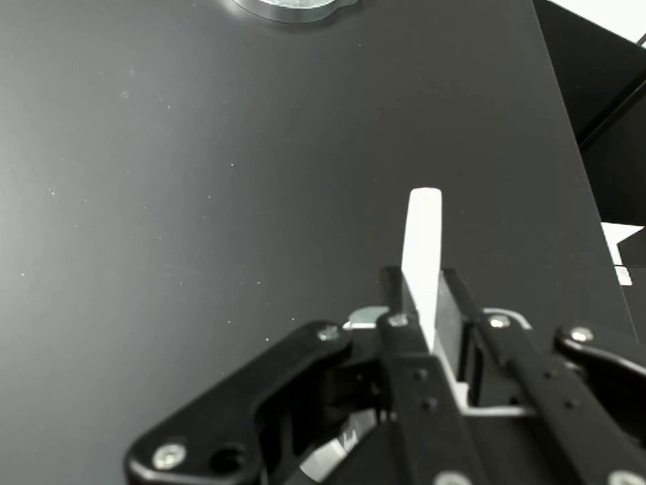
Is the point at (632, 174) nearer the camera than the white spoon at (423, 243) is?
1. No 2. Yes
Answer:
1
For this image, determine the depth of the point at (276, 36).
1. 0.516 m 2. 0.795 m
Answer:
1
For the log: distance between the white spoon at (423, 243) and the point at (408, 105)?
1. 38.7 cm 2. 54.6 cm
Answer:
1
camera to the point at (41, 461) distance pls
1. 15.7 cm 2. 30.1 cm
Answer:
2
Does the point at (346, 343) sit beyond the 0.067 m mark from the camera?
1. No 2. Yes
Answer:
2
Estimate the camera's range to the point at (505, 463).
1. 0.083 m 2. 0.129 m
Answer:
1
